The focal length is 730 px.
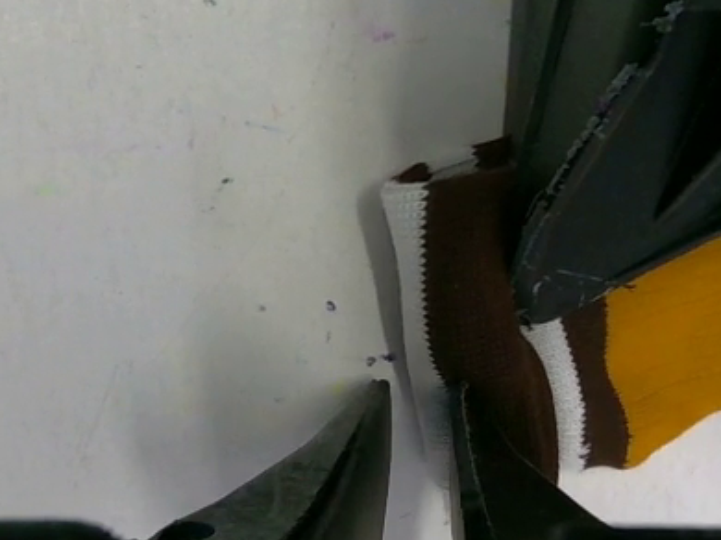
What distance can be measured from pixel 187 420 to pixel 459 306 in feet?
0.188

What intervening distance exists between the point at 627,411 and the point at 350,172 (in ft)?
0.279

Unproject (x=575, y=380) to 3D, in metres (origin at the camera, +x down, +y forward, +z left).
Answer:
(0.023, 0.147, -0.045)

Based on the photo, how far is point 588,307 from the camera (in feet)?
0.482

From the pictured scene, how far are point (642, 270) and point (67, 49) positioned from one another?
104 millimetres

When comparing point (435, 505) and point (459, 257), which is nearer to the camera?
point (459, 257)

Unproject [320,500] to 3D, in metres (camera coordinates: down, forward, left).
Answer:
(0.028, 0.087, 0.005)

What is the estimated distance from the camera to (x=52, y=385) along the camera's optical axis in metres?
0.136

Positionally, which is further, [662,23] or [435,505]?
[435,505]

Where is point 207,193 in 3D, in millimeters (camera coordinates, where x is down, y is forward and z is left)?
(-13, 134, 27)

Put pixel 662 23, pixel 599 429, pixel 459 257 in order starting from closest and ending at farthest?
pixel 662 23
pixel 459 257
pixel 599 429

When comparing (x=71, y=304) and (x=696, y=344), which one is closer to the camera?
(x=71, y=304)

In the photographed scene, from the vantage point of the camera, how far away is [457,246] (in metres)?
0.130

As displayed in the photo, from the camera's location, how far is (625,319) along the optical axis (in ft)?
0.518

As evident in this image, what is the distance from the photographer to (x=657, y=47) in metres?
0.081

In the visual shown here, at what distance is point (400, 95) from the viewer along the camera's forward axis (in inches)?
5.44

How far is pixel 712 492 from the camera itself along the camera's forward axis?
0.186 m

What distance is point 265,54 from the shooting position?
5.14 inches

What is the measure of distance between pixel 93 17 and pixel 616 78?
84mm

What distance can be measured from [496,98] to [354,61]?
29 millimetres

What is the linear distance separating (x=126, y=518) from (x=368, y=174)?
0.082 m

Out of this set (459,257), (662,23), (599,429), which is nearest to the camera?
(662,23)

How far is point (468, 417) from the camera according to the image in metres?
0.120
